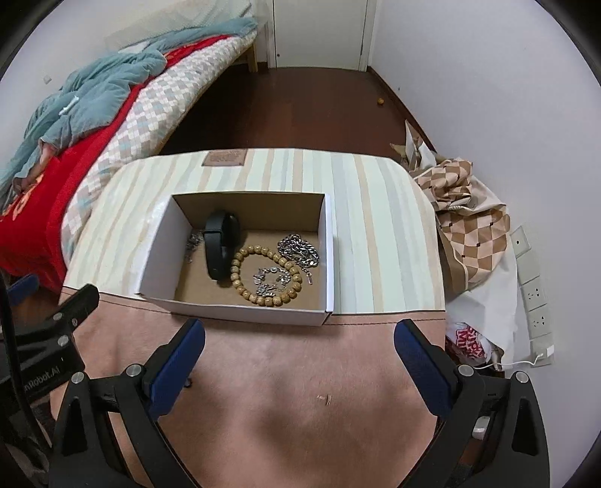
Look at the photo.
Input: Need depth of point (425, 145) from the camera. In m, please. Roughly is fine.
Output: The camera is 0.72 metres from point (425, 145).
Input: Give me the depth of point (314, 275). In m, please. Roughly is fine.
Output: I'd estimate 0.26 metres.
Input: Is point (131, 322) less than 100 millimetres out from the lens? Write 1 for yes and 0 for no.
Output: 0
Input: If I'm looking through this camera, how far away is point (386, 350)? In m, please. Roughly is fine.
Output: About 0.22 metres.
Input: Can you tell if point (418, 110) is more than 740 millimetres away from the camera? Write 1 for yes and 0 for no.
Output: 1
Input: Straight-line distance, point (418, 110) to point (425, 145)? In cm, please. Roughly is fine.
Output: It's about 57 centimetres.
